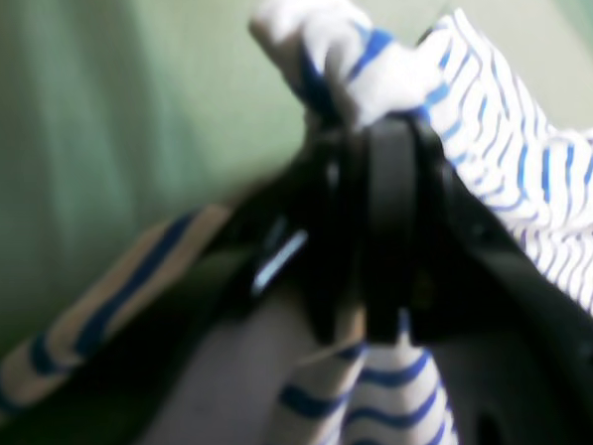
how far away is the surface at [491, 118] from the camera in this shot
I'd estimate 38.3cm.
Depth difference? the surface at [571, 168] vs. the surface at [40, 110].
The surface at [571, 168] sits 17.0cm further back.
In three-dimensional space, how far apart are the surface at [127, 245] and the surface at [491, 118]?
roughly 26.9cm
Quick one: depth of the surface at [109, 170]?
I'd say 25.0cm.
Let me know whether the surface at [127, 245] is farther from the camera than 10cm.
yes
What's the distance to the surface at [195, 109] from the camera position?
27.3cm from the camera.
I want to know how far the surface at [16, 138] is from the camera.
23.5cm.
